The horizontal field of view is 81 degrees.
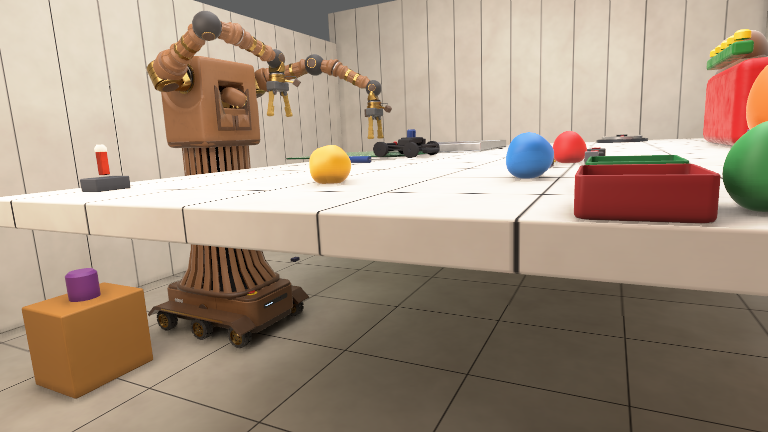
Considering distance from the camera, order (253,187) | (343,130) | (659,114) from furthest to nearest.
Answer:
1. (343,130)
2. (659,114)
3. (253,187)

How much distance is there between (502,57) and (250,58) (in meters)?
2.109

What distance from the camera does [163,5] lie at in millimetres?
2824

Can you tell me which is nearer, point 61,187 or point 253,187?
point 253,187

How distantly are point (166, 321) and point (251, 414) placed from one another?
873 millimetres

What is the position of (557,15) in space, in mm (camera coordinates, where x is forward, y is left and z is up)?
(3658, -1409, 1628)

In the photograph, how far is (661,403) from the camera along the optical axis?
136.4 cm

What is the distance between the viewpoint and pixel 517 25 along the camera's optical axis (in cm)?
380.3

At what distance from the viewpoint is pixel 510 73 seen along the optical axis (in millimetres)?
3894

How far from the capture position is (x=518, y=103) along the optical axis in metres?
3.908

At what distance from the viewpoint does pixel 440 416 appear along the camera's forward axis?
1351 millimetres

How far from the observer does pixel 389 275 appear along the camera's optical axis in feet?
9.040

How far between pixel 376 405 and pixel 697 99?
11.061 feet

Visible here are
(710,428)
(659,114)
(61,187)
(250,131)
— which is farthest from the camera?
(659,114)

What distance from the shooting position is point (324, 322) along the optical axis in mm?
2089

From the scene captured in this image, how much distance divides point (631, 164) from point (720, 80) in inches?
66.15

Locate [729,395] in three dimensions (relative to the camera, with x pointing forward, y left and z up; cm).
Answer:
(138.9, -106.5, -55.3)

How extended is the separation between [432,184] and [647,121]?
3378mm

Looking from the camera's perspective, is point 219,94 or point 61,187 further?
point 61,187

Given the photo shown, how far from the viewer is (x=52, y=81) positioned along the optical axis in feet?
7.481

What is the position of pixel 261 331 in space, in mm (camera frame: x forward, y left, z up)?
(2021, 550, -518)

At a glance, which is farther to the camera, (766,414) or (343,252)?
(766,414)

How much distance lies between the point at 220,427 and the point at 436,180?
1.018 meters
